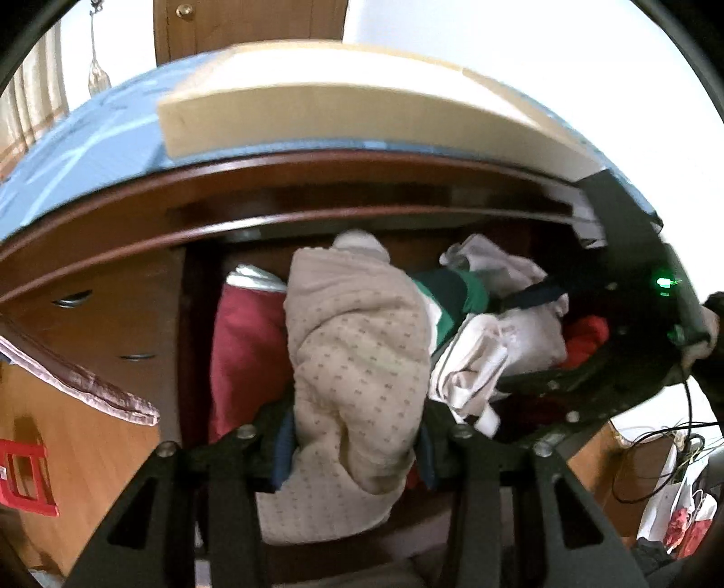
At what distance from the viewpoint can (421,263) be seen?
27.6 centimetres

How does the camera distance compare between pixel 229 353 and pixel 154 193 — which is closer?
pixel 154 193

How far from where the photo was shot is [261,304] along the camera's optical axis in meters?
0.184

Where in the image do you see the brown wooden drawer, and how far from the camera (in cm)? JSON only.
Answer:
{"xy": [199, 281], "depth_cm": 18.6}

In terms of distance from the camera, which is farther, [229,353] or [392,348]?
[229,353]

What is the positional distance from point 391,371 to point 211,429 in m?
0.128

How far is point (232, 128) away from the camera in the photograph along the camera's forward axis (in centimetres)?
9.0

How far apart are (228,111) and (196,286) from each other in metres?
0.130

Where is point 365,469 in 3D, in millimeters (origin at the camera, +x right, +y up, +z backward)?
(4, -54, -82)

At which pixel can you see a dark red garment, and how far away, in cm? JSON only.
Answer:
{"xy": [249, 353], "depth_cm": 16.5}

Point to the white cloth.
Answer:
[498,344]

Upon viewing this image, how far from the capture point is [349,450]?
86 mm

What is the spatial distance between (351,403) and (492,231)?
29.9 centimetres

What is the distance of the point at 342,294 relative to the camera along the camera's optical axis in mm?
101

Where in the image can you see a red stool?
[25,480]

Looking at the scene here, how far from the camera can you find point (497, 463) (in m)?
0.062

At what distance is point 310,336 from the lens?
9.6 centimetres

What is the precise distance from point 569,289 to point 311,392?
0.671 feet

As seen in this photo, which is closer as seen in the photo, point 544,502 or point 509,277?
point 544,502

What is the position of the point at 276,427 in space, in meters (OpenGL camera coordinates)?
(-0.026, -0.040, -0.085)

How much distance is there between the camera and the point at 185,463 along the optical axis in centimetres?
6.7

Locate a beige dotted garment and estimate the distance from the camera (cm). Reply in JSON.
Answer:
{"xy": [358, 344], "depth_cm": 9.2}

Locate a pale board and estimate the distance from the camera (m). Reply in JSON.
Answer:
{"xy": [362, 104], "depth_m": 0.095}
